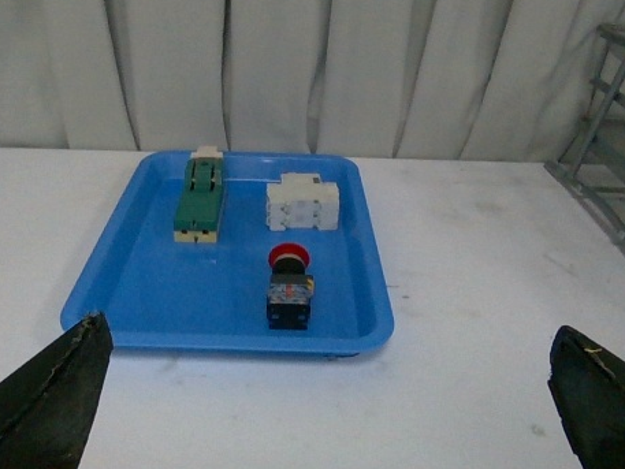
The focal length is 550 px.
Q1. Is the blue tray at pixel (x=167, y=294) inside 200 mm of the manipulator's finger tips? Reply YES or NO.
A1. NO

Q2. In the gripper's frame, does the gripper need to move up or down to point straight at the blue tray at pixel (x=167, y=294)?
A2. down

